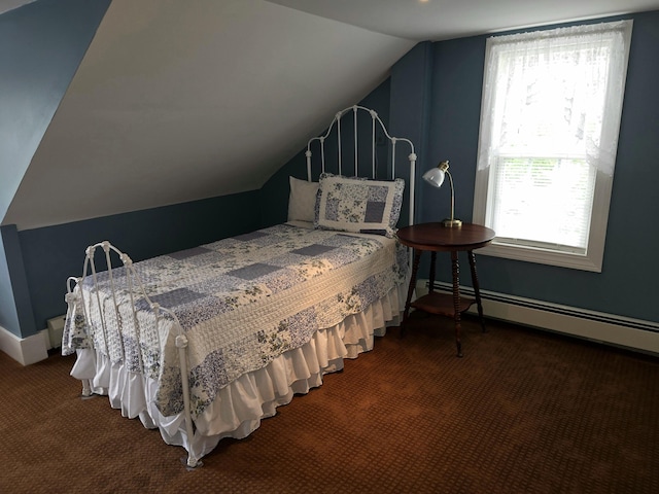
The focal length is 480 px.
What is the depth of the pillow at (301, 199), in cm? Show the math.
Edge pixels: (303, 180), (302, 222)
Physical size ≈ 32.7 cm
Apparent size = √((303 − 302)² + (222 − 180)²) = 42 px
Depth = focal length × physical size / apparent size = 480 × 32.7 / 42 = 373.7 cm
